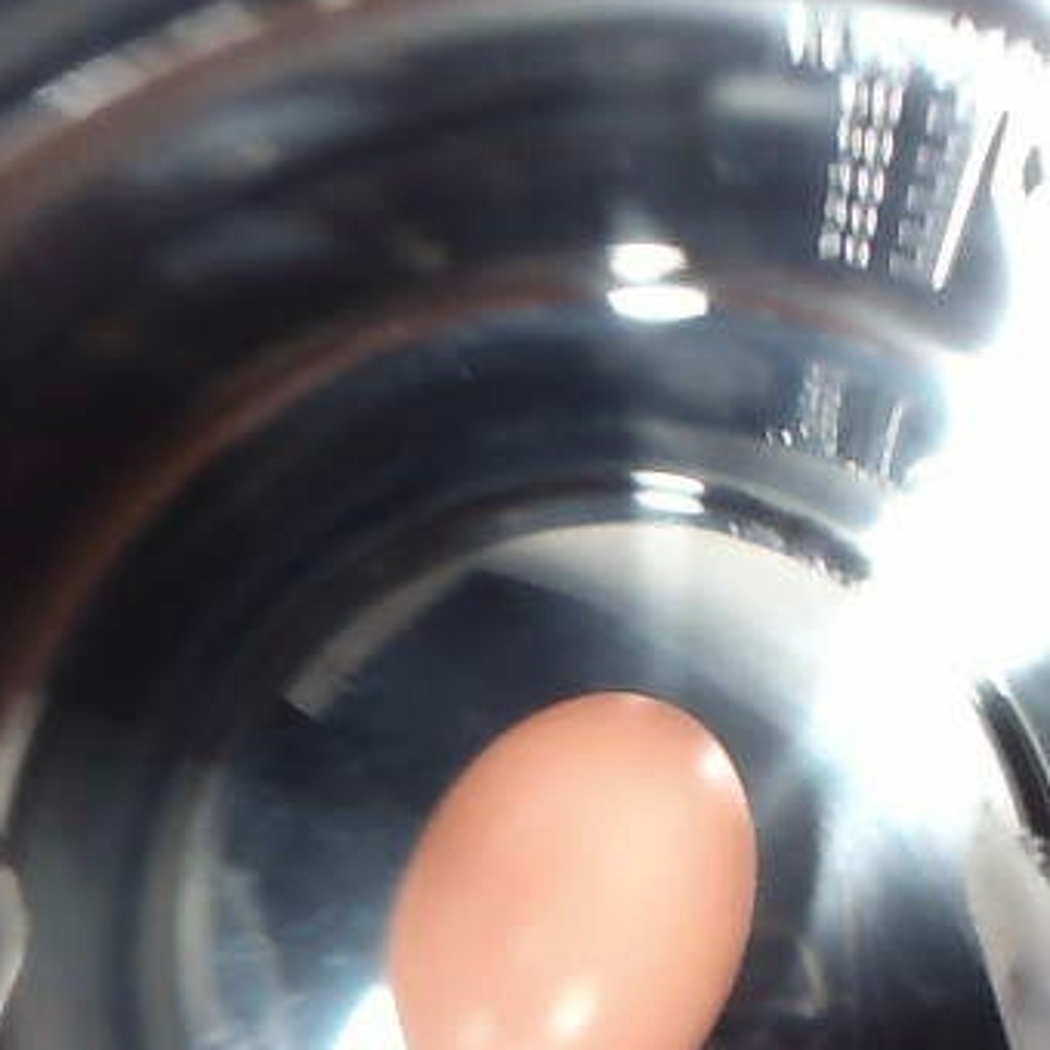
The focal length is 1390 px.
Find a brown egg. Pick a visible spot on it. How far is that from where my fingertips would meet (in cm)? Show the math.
Where the fingertips would meet: pixel (504, 869), depth ~ 13.4 cm
Brown egg: pixel (566, 943), depth ~ 15.5 cm
Ahead = object depth - fingertip depth = 15.5 - 13.4 = 2.1 cm
Right of the fingertips ~ 0.7 cm
Down from the fingertips ~ 1.2 cm
Distance = sqrt(ahead**2 + right**2 + down**2) = sqrt(2.1**2 + 0.7**2 + 1.2**2) = 2.5 cm
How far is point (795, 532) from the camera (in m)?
0.212
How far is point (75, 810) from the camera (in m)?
0.200
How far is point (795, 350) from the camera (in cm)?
19.0
